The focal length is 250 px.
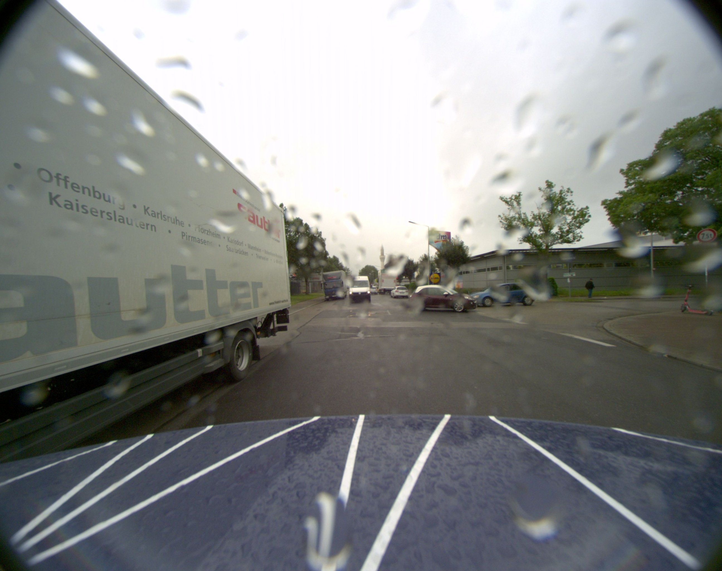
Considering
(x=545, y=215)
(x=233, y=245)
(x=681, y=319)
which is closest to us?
(x=233, y=245)

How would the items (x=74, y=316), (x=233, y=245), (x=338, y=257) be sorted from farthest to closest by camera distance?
1. (x=338, y=257)
2. (x=233, y=245)
3. (x=74, y=316)

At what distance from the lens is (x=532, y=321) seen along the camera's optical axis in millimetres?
10608

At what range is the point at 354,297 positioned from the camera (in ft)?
75.5

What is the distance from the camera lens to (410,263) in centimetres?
5244

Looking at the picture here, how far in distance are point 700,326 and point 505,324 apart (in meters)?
5.98

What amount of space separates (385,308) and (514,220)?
46.8 feet

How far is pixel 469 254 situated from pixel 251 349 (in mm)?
27359

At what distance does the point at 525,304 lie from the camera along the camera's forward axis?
15.9m

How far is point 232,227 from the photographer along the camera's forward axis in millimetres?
4272

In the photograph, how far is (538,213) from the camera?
2222cm

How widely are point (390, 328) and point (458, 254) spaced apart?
20481 mm

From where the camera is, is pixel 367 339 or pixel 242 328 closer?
pixel 242 328

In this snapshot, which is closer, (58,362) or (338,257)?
(58,362)

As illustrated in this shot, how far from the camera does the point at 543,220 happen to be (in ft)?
71.0

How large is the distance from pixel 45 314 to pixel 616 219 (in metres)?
18.7

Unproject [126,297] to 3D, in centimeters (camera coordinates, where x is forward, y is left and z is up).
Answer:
(230, 214, -8)

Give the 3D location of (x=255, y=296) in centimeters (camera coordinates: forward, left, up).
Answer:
(501, 211, -17)

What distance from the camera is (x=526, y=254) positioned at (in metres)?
28.3

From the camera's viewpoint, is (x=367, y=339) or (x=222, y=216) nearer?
(x=222, y=216)

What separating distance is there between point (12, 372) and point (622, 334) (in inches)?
482

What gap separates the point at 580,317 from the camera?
1153 cm

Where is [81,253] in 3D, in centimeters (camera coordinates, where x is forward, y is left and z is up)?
(196, 218, 27)
